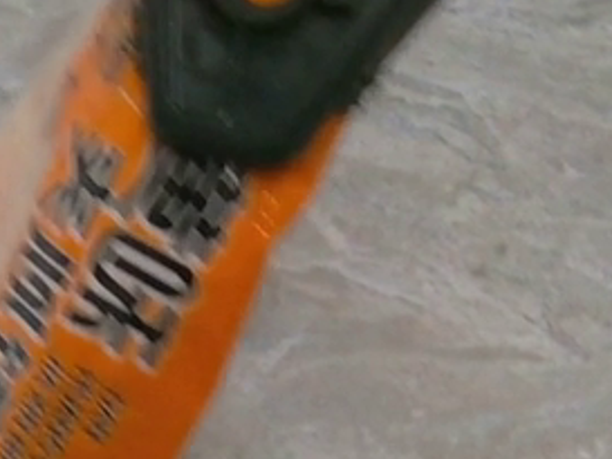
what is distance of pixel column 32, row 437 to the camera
Roughly 88 millimetres.
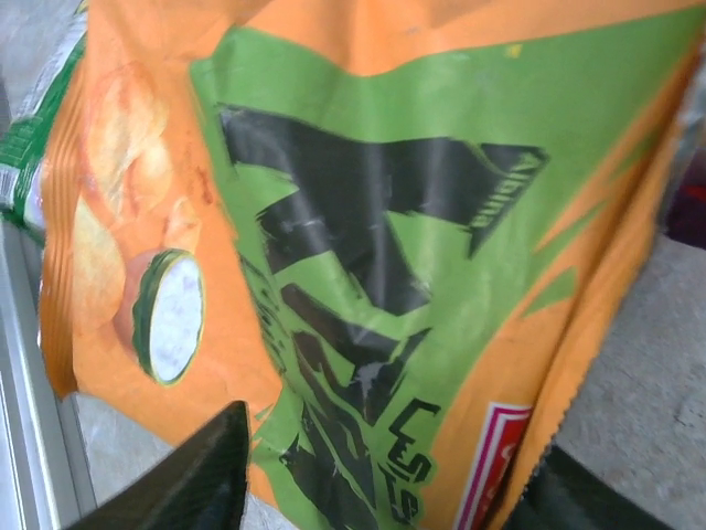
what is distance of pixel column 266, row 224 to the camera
Roughly 73 millimetres.
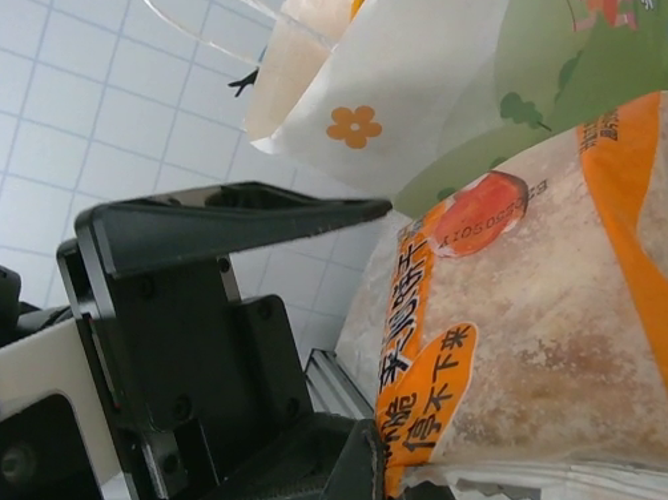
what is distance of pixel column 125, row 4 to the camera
Roughly 619 millimetres.
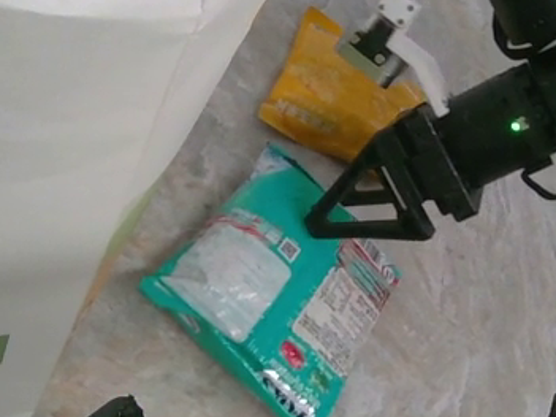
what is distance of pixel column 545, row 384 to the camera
Roughly 474 millimetres.
